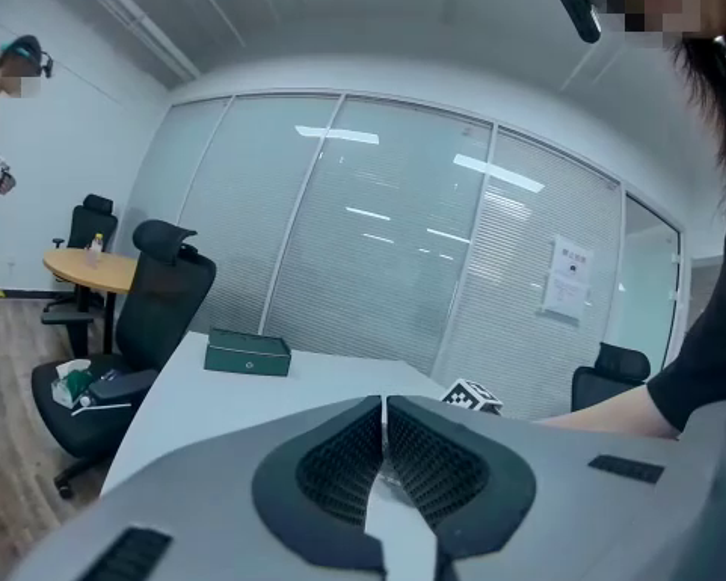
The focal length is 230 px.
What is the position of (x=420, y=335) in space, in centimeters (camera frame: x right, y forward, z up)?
(29.9, 115.9, -23.9)

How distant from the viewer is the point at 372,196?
47.76 inches

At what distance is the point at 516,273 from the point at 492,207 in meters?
0.392

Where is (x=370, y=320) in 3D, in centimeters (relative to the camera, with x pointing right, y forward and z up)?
(3.9, 120.4, -16.1)

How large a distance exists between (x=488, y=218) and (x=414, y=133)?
0.670 metres

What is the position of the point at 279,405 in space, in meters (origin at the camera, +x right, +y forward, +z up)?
(-0.192, 0.481, -0.262)

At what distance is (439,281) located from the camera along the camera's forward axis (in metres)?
1.147

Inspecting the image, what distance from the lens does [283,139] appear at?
130.9 cm

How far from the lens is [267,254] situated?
4.278 ft

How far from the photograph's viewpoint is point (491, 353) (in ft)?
3.585

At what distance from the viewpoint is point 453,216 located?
44.84 inches

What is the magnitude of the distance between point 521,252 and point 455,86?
3.890 ft

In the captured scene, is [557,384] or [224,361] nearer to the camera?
[224,361]

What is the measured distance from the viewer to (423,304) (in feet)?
3.805

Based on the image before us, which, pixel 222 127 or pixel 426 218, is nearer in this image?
pixel 426 218

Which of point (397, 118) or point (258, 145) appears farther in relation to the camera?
point (258, 145)

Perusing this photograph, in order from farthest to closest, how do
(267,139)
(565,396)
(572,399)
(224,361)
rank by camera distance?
1. (267,139)
2. (565,396)
3. (572,399)
4. (224,361)

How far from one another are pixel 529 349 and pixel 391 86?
184.1 centimetres

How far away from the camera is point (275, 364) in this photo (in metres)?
0.606

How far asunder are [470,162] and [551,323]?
1038mm

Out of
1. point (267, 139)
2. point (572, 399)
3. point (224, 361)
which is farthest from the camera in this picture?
point (267, 139)

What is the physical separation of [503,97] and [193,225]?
7.560 ft

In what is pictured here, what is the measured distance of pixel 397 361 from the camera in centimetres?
109.2
